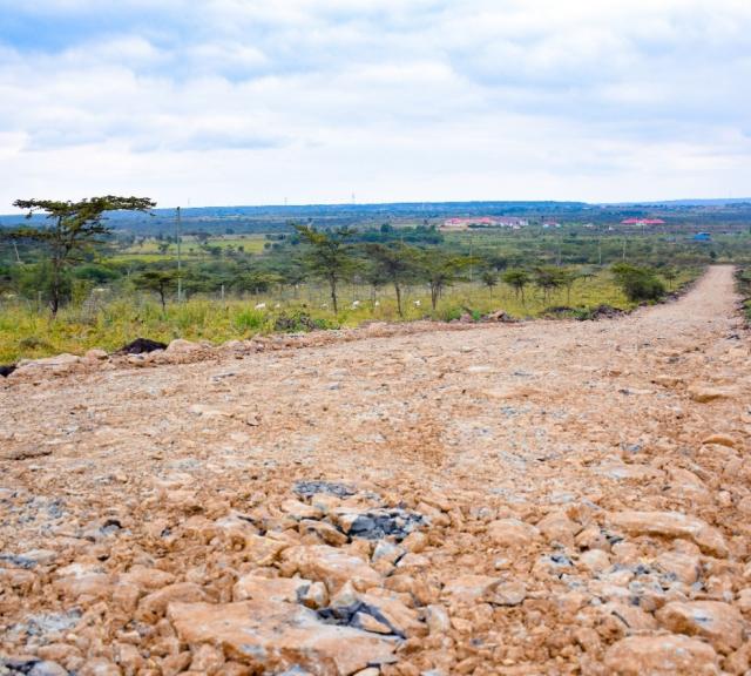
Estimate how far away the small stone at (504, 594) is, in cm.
269.7
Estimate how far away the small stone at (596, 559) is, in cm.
296.1
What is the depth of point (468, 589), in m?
2.740
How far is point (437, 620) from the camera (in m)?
2.535
